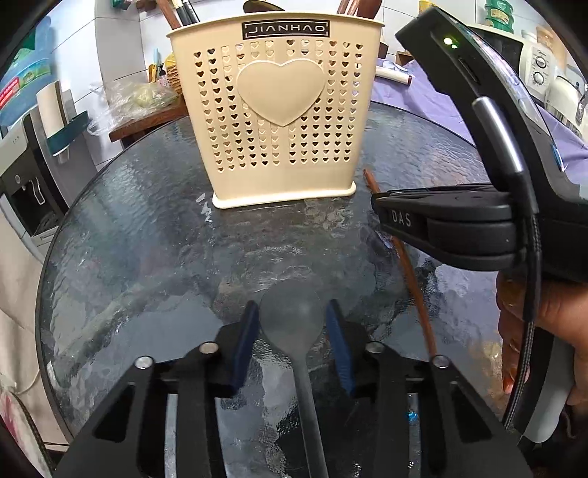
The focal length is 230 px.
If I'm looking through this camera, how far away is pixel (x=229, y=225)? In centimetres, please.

18.2

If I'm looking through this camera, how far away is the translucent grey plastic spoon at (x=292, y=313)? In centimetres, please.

13.3

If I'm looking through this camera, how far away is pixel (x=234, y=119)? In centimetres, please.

13.4

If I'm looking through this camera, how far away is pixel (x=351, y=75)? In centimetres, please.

11.6

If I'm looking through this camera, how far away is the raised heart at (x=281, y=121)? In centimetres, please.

14.1

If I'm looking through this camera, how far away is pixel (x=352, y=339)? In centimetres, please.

8.4

